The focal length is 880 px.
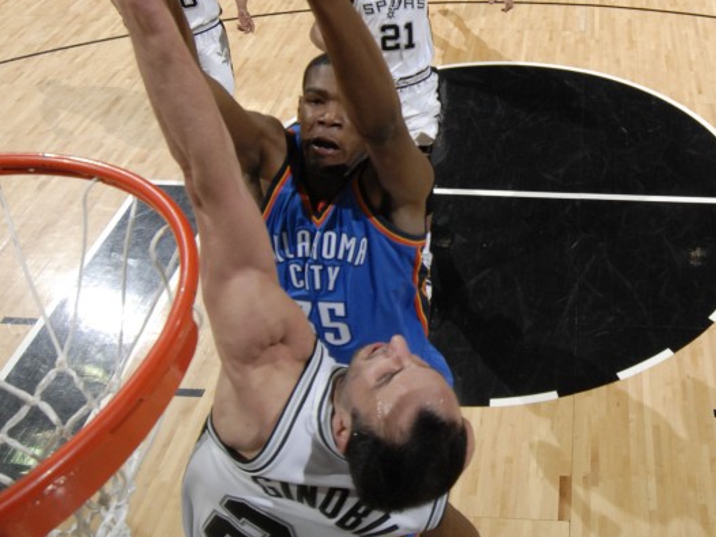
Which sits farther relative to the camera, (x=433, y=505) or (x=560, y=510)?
(x=560, y=510)

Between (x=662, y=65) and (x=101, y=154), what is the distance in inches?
160

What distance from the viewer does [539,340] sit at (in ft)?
14.5

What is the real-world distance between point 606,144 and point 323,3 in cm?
427

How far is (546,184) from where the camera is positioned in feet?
17.6

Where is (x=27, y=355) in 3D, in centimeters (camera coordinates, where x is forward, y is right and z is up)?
(465, -161, -41)

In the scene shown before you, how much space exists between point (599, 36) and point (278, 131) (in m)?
4.87

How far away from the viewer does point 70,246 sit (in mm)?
5304

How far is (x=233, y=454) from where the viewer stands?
195cm

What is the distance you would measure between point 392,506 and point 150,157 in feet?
15.0

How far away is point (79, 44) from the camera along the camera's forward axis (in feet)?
24.3

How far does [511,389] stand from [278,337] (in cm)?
249

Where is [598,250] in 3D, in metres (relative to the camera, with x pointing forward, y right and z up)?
(4.86, 1.35, 0.10)

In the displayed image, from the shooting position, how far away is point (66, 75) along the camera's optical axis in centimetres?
698

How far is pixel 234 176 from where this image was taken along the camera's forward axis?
1.81 m

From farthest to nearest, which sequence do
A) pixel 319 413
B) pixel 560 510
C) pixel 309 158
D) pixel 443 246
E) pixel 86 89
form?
pixel 86 89 → pixel 443 246 → pixel 560 510 → pixel 309 158 → pixel 319 413

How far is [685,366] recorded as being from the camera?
4225 mm

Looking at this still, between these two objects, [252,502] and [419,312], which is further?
[419,312]

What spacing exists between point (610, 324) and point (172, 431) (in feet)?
7.16

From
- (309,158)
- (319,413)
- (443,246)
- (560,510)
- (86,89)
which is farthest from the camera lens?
(86,89)

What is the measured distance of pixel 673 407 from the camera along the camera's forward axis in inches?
160

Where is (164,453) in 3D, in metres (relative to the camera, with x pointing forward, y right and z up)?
(4.18, -0.85, -0.81)

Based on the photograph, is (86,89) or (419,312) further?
(86,89)
